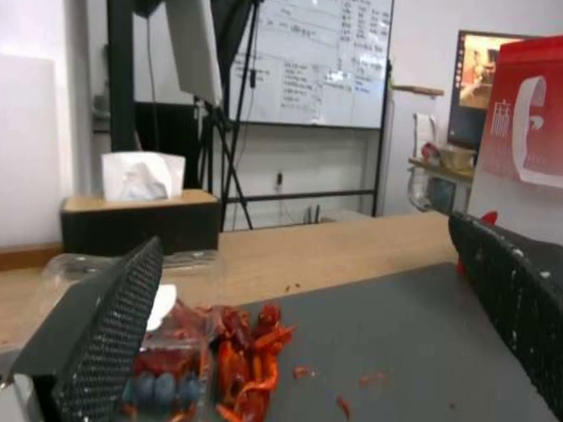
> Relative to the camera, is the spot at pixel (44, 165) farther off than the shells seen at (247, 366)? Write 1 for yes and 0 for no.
1
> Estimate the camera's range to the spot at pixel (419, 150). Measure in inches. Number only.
93.3
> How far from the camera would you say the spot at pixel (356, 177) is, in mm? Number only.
3330
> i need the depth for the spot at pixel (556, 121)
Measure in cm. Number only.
45.5
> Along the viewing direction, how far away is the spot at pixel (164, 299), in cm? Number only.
37.4
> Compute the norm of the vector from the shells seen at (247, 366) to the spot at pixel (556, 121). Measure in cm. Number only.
46.0
